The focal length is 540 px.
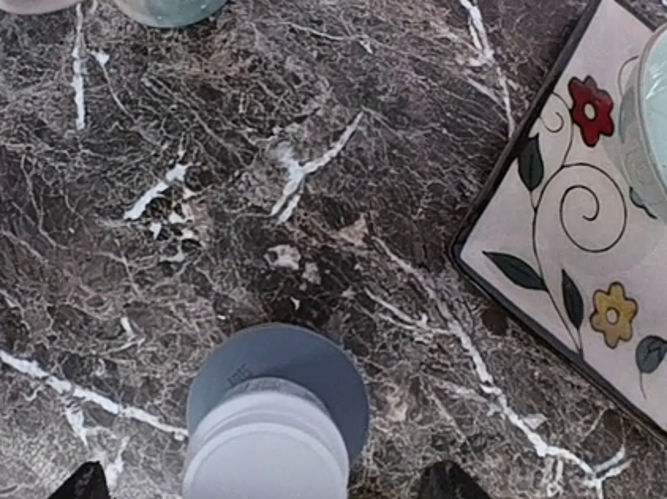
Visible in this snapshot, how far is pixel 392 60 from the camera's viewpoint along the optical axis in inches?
10.89

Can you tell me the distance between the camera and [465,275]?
0.267 metres

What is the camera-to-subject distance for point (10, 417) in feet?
0.745

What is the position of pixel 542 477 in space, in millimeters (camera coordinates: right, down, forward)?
(114, 122, 261)

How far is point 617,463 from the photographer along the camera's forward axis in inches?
10.54

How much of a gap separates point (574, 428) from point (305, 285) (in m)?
0.167

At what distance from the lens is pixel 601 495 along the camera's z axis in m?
0.264

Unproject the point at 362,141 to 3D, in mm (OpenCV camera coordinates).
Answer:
(15, -54, 268)

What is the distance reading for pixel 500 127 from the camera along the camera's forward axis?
0.281m

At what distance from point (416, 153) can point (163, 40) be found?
5.73 inches

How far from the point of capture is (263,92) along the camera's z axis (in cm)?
26.5

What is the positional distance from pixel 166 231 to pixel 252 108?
7.5cm

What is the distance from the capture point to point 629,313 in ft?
0.880

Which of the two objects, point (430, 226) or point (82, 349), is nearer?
point (82, 349)

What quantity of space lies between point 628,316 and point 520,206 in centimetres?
9.0

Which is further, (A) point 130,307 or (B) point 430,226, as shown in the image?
(B) point 430,226

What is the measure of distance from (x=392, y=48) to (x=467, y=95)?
0.048 meters

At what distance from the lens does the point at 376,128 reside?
0.270m

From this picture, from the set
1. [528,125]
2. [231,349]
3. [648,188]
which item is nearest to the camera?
[231,349]

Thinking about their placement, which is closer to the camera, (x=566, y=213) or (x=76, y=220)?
(x=76, y=220)

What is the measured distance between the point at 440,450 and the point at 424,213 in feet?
0.388

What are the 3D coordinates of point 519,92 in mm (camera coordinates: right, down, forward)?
(106, -86, 285)

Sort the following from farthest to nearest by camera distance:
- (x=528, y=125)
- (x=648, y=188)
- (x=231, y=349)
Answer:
(x=528, y=125), (x=648, y=188), (x=231, y=349)
